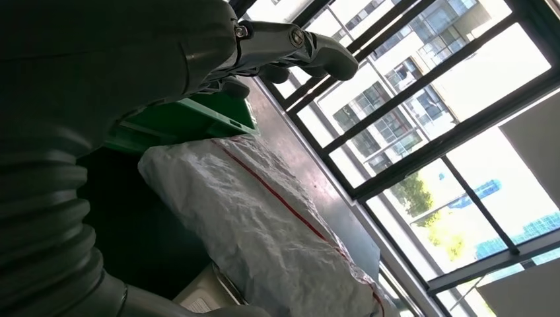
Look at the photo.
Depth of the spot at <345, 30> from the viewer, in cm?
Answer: 281.5 centimetres
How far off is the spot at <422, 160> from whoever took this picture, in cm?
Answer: 284.5 centimetres
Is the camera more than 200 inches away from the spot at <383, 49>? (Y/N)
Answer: N
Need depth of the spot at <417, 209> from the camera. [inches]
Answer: 118.2 inches
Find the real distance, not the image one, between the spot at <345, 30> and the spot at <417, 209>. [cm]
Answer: 198.3 centimetres
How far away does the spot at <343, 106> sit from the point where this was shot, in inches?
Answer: 118.6 inches
